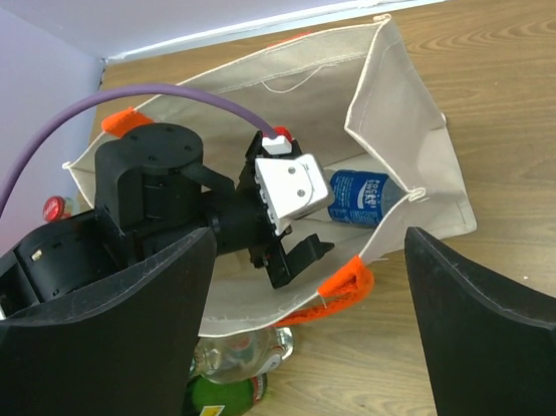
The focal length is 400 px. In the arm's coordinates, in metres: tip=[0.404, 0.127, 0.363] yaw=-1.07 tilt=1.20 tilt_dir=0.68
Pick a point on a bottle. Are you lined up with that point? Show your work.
Bottle: pixel (359, 197)
Spot straight below the gripper: (451, 279)
Error right in the image ≈ -0.080 m
Error up in the image ≈ 0.088 m
Image right, in the arm's axes = (cos(yaw), sin(yaw)) = (cos(-1.07), sin(-1.07)) = (0.480, -0.877)
Image up, in the arm's axes = (-sin(yaw), cos(yaw)) = (0.877, 0.480)
Move = error right × image right + error up × image up = -0.080 × (0.480, -0.877) + 0.088 × (0.877, 0.480) = (0.039, 0.112) m
Goal = tip + move = (0.404, 0.127) + (0.039, 0.112) = (0.443, 0.239) m
Distance to move = √(0.039² + 0.112²) = 0.119 m
Lined up (within 0.02 m)? 0.119 ≥ 0.02, so no
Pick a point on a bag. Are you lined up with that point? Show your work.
Bag: pixel (391, 92)
Spot straight below the gripper: (451, 279)
Error right in the image ≈ 0.000 m
Error up in the image ≈ 0.130 m
Image right, in the arm's axes = (cos(yaw), sin(yaw)) = (cos(-1.07), sin(-1.07)) = (0.480, -0.877)
Image up, in the arm's axes = (-sin(yaw), cos(yaw)) = (0.877, 0.480)
Move = error right × image right + error up × image up = 0.000 × (0.480, -0.877) + 0.130 × (0.877, 0.480) = (0.114, 0.062) m
Goal = tip + move = (0.404, 0.127) + (0.114, 0.062) = (0.518, 0.189) m
Distance to move = √(0.114² + 0.062²) = 0.130 m
Lined up (within 0.02 m)? 0.130 ≥ 0.02, so no
